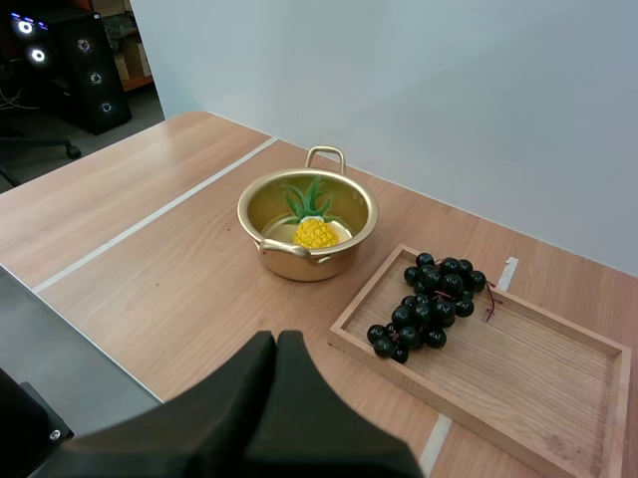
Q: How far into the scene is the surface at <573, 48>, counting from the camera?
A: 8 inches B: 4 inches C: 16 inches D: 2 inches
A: C
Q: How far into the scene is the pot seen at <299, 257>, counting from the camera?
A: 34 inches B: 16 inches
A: B
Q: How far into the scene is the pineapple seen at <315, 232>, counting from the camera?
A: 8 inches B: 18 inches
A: B
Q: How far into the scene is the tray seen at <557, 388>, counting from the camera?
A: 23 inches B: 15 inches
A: B
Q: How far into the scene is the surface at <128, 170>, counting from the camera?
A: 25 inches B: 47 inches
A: A
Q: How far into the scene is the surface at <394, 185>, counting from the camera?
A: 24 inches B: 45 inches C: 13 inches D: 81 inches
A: A
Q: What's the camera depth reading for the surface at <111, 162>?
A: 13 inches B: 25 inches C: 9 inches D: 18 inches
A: B
